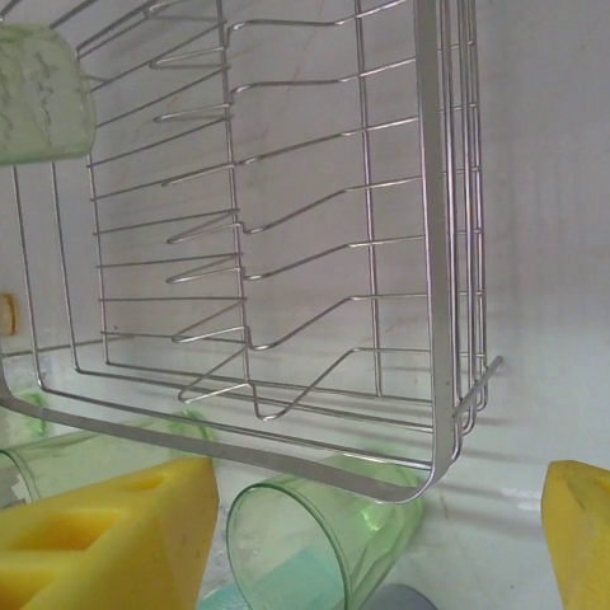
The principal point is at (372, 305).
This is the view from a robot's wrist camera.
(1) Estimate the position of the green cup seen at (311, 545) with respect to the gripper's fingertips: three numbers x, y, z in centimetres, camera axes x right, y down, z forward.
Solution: (-3.2, 8.9, 15.9)
